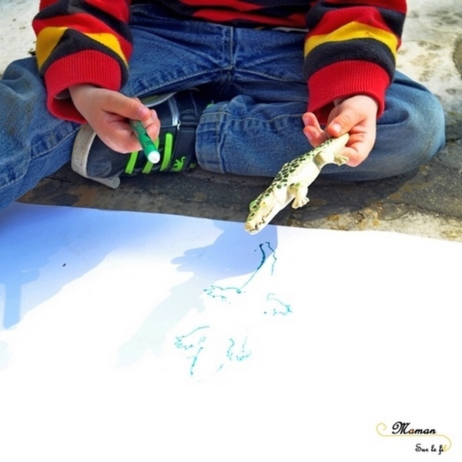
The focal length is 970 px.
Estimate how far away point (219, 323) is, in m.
0.867
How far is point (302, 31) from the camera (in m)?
1.077
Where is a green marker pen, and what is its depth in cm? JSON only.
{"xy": [145, 142], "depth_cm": 87.6}
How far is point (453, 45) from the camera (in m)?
1.230
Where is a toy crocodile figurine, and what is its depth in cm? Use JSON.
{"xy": [293, 182], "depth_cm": 80.5}
